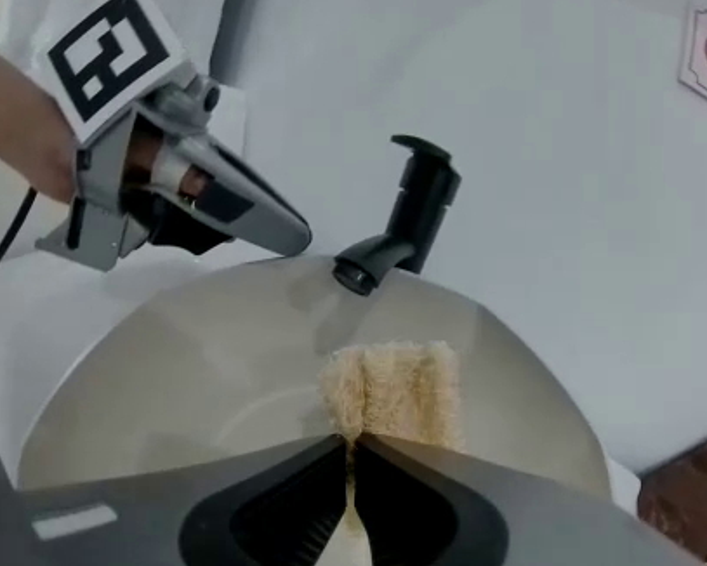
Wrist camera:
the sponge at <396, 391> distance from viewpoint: 11.3 centimeters.
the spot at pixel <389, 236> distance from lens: 18.0 centimeters.
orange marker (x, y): Can't see any orange marker.
